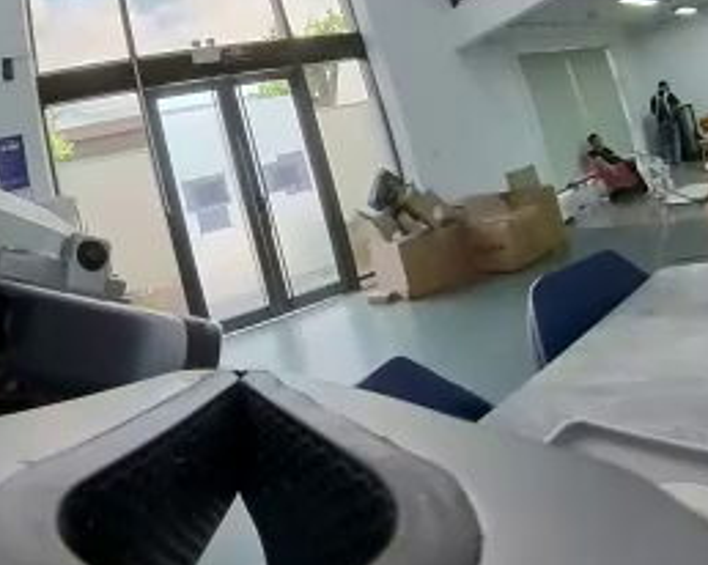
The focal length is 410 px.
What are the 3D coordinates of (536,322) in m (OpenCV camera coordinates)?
(0.373, 0.090, 0.883)

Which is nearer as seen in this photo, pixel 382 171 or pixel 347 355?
pixel 347 355

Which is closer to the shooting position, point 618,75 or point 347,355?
point 347,355

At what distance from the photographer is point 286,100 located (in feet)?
12.188

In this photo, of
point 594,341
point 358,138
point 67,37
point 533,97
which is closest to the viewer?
point 594,341

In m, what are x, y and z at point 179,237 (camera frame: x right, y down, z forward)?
(-1.476, -0.347, 3.344)

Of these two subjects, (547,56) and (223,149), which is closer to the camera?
(223,149)

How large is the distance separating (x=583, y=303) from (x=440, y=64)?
418.2 centimetres

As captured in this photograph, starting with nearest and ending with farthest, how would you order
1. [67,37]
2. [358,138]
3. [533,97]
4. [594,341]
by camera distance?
[594,341] → [67,37] → [358,138] → [533,97]

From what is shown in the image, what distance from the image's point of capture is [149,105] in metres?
3.067

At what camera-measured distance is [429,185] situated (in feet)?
14.106

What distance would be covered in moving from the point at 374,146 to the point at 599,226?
2482mm

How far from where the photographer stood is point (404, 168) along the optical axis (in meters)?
4.311

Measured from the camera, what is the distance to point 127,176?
120.27 inches

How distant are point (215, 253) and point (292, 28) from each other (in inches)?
96.11

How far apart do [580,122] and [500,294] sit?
144.74 inches

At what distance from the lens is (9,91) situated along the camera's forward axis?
2.221 meters

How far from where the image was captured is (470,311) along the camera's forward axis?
120.60 inches

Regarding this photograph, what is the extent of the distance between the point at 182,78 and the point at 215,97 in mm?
358

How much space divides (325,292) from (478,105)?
273.9 cm

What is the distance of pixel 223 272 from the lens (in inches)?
141.27

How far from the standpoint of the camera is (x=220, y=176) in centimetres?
348.1

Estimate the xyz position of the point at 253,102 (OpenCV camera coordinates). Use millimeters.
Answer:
(-897, -1668, 3553)
